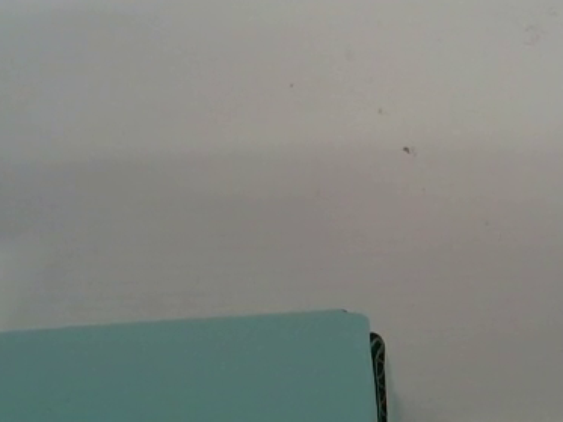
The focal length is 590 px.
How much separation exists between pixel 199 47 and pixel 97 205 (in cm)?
8.0

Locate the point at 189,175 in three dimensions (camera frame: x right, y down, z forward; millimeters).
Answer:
(-35, -14, 237)

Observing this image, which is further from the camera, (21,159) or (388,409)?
(21,159)

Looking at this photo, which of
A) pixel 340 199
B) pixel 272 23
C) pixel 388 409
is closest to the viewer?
pixel 388 409

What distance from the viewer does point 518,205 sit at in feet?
0.681

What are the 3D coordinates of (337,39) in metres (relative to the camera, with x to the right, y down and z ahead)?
(0.024, -0.072, 0.251)

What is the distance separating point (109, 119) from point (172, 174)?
39 millimetres

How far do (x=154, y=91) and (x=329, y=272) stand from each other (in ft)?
0.360

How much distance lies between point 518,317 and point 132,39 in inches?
7.78

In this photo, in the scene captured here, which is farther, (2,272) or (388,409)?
(2,272)

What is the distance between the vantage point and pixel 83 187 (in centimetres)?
24.4

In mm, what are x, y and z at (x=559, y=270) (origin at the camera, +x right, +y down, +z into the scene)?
(97, 21, 196)

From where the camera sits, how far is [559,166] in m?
0.211

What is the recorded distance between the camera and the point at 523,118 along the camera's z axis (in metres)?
0.221

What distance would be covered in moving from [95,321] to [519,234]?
156 millimetres

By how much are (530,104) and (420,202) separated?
0.198 feet

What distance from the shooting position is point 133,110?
0.254 meters

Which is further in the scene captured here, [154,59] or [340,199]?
[154,59]

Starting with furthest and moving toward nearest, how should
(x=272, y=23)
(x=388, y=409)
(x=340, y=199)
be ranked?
(x=272, y=23), (x=340, y=199), (x=388, y=409)

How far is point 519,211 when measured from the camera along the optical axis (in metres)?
0.207

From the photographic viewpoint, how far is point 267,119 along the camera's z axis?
0.791 feet

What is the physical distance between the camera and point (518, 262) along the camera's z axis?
19.9 cm

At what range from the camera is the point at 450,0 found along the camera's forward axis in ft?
0.817
